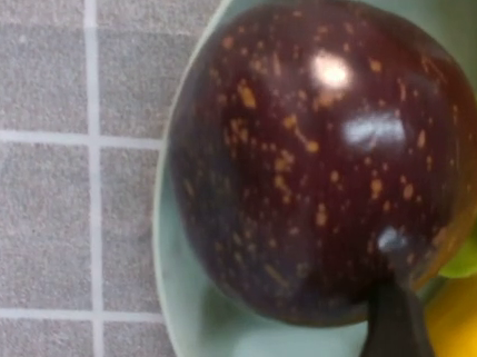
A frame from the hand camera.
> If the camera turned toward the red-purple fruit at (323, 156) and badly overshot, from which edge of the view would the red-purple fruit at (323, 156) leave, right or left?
Left.
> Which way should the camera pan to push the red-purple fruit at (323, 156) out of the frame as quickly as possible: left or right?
Left.
